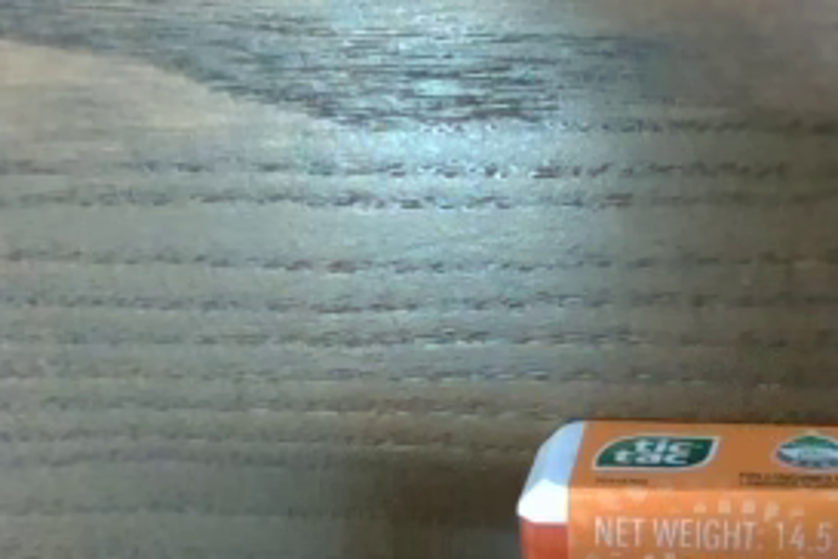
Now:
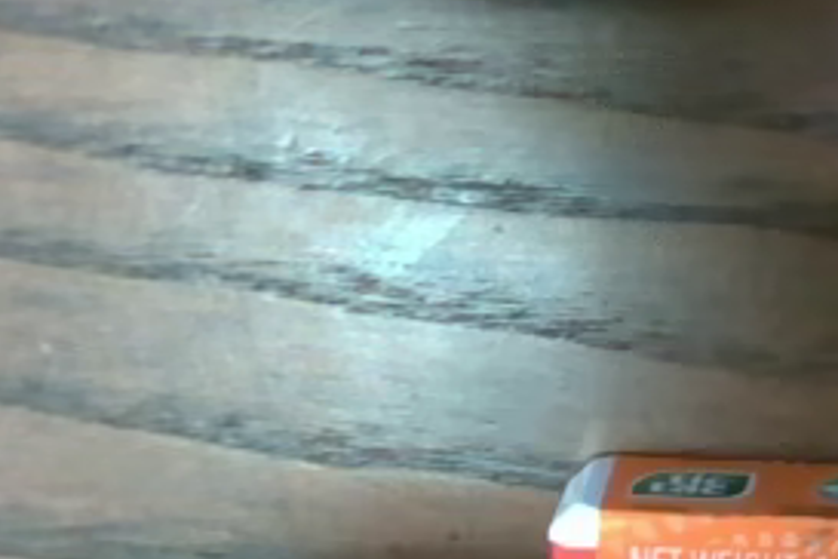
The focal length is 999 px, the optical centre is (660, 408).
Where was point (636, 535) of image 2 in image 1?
moved
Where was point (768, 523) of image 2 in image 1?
moved
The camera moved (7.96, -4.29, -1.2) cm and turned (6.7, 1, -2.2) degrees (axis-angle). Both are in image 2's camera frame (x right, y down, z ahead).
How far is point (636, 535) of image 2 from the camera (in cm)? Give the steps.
Match in image 1: it moved, so can't triangulate
Estimated depth ≈ 7.7 cm
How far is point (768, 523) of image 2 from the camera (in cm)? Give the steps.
Match in image 1: it moved, so can't triangulate
Estimated depth ≈ 7.7 cm
